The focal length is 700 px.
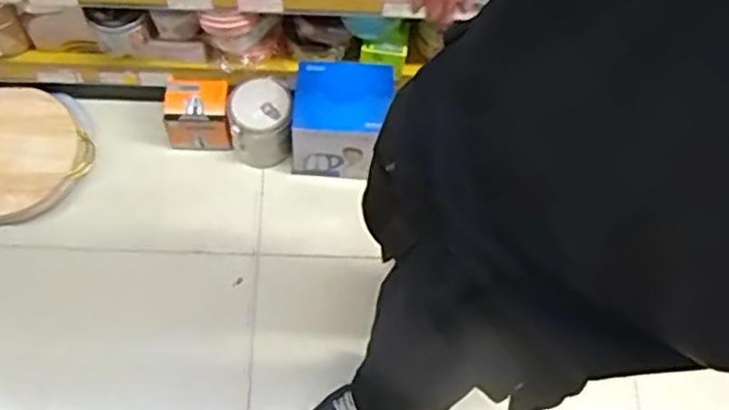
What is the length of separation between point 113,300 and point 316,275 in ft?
1.401

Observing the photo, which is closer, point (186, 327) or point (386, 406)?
point (386, 406)

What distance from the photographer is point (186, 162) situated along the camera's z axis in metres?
1.555

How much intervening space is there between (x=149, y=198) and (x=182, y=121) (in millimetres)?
192

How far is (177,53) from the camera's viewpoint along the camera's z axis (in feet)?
4.834

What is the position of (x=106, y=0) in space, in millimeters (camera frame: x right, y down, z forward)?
(-482, -383, 1267)

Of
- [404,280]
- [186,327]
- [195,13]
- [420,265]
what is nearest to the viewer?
[420,265]

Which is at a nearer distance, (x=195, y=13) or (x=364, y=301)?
(x=195, y=13)

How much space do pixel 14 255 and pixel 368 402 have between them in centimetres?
76.6

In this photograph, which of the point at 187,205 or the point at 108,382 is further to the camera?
the point at 187,205

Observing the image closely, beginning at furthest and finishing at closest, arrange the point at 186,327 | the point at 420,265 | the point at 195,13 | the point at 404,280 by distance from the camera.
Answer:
the point at 186,327
the point at 195,13
the point at 404,280
the point at 420,265

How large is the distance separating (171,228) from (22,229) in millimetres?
304

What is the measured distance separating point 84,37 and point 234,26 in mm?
359

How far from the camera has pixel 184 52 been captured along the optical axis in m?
1.477

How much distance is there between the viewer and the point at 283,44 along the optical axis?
1466mm

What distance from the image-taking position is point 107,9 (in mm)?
1287

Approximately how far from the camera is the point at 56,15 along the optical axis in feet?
4.484

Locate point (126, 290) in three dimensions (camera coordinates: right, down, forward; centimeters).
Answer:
(-50.0, 18.0, 144.1)

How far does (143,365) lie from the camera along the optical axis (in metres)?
1.414

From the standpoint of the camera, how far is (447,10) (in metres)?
0.775

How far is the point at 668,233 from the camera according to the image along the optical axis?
0.349 metres

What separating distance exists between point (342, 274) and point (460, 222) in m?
1.005

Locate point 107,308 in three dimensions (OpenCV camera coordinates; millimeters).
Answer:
(-530, 214, 1411)
